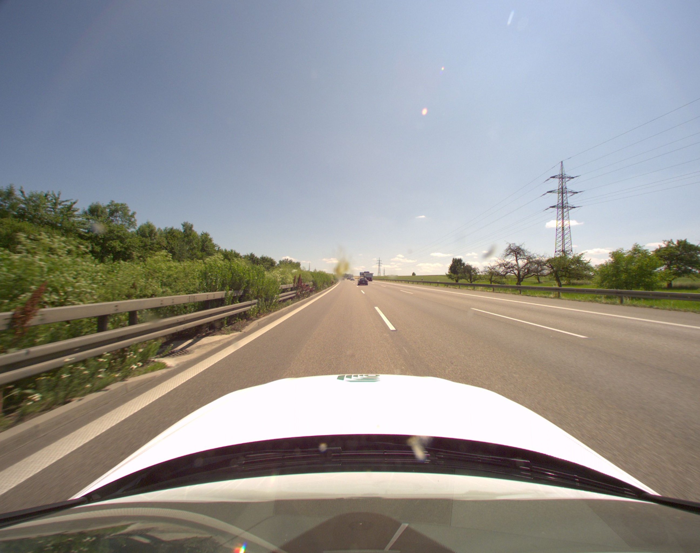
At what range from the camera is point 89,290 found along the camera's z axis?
4.85 m

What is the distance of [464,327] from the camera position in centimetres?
764

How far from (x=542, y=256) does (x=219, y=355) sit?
46974 millimetres

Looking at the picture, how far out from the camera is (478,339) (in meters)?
6.06

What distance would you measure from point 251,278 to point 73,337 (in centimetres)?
564

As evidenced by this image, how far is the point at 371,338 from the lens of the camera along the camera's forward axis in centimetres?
645

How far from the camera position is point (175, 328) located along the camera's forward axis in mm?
5429

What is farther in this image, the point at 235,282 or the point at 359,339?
the point at 235,282

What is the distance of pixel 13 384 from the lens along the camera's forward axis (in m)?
2.85

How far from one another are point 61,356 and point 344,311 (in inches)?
363

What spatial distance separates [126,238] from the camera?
114 feet

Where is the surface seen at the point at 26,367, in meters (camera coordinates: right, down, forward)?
(-3.73, 1.04, 2.97)

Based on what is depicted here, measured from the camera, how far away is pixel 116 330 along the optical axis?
4127 mm

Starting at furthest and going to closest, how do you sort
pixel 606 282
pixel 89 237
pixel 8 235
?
pixel 89 237, pixel 606 282, pixel 8 235

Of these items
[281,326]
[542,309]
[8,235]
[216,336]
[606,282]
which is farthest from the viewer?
[606,282]

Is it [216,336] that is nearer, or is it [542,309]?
[216,336]

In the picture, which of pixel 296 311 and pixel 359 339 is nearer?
pixel 359 339

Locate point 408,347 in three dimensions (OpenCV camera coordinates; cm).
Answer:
(113, 151, 555)

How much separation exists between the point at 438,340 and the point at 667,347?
4335 mm

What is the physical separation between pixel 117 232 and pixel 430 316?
41270 millimetres

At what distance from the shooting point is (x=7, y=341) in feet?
11.6

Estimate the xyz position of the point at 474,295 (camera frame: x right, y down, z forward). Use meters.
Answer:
(9.11, 1.52, 20.02)

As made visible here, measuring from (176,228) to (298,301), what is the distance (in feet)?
150
